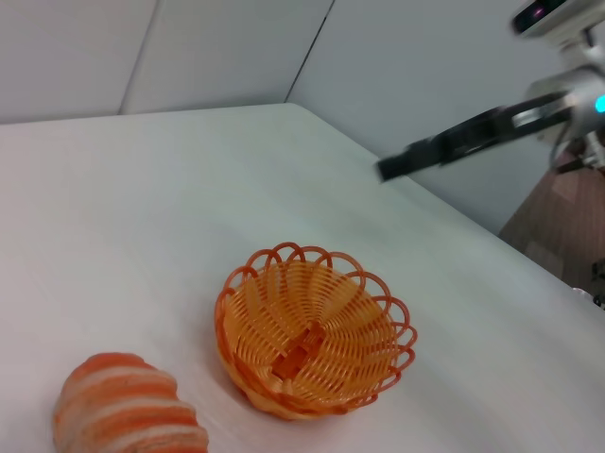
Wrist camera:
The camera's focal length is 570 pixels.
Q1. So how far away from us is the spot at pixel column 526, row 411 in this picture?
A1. About 472 millimeters.

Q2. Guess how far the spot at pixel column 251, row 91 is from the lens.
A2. About 777 millimeters.

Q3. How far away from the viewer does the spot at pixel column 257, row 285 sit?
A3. About 403 millimeters.

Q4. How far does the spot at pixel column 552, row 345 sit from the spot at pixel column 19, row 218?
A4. About 507 millimeters.

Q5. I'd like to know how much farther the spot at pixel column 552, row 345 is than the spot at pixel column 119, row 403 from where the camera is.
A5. About 337 millimeters.

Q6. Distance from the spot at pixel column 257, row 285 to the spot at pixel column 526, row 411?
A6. About 249 millimeters.

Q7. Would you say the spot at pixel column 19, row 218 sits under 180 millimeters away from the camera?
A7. Nope.

